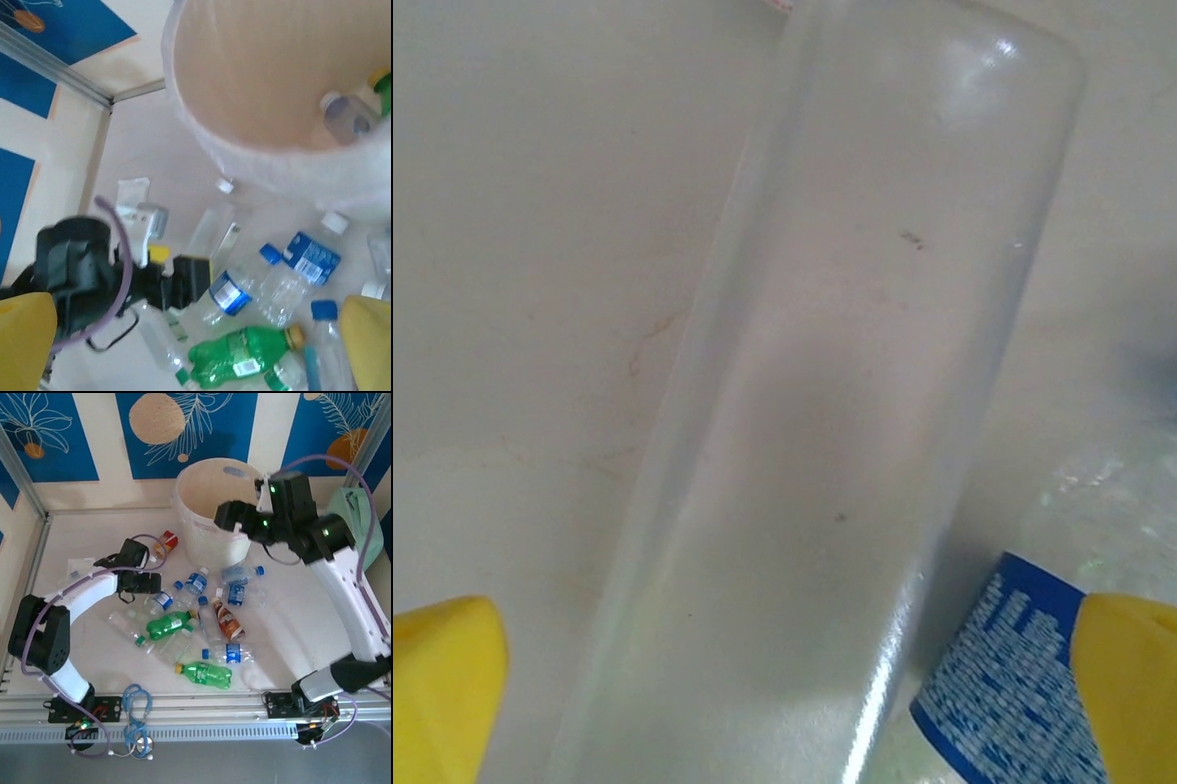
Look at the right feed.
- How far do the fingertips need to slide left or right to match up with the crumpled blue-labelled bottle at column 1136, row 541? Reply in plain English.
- 8.4 centimetres to the right, roughly.
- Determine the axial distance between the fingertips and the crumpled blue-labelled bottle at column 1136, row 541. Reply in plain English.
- Looks like 5.3 centimetres.
